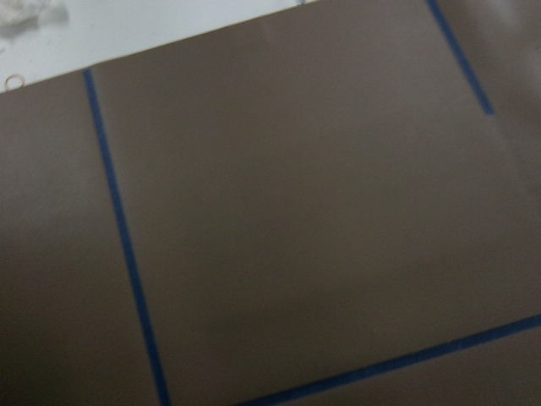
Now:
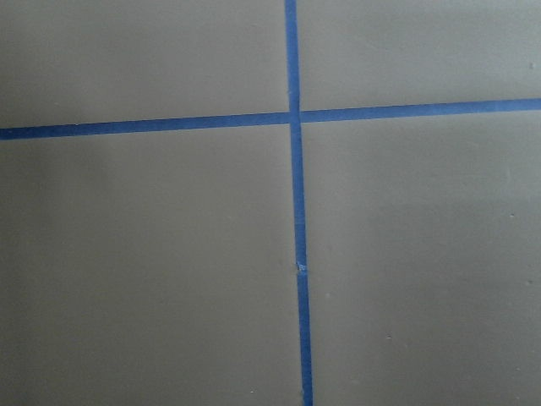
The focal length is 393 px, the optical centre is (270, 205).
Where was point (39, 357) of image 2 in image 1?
out of view
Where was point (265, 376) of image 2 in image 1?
out of view
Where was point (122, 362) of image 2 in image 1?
out of view
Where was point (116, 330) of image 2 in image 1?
out of view
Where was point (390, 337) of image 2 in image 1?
out of view
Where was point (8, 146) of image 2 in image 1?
out of view
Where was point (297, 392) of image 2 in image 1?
out of view
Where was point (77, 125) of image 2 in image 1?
out of view
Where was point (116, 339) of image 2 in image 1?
out of view
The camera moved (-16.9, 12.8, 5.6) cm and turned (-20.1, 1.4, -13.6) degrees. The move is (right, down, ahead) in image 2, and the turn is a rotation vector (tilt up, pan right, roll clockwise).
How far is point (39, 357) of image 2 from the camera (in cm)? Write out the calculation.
Match in image 1: out of view, so can't triangulate
Estimated depth ≈ 36.2 cm
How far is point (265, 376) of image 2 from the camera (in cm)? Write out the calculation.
Match in image 1: out of view, so can't triangulate
Estimated depth ≈ 36.5 cm
